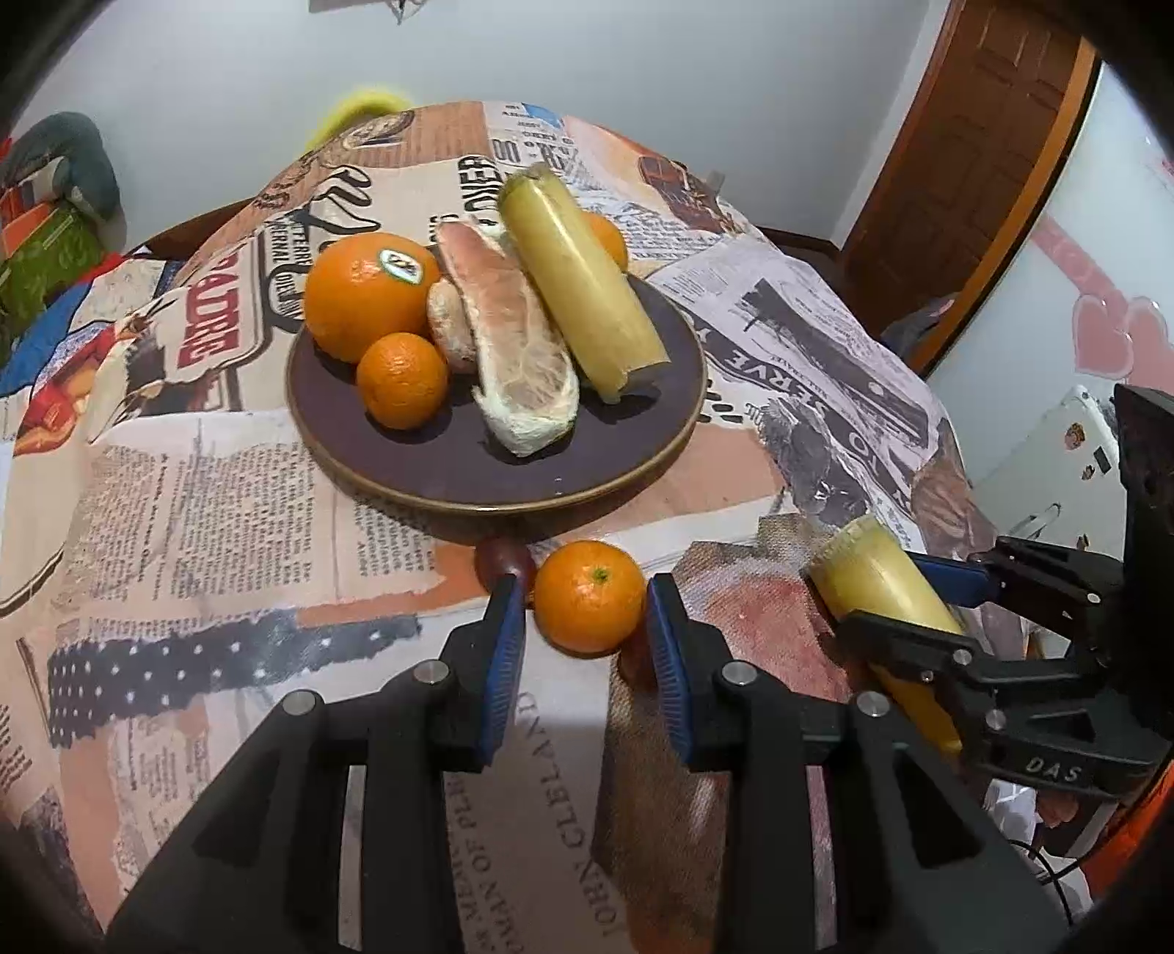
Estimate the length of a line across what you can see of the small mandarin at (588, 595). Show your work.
Physical size: about 3.5 cm
Opposite edges: (585, 658), (592, 539)
Size in pixels = sqrt((592 - 585)^2 + (658 - 539)^2) = 119 px
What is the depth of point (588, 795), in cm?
10.3
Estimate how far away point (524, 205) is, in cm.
16.5
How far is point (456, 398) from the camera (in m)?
0.186
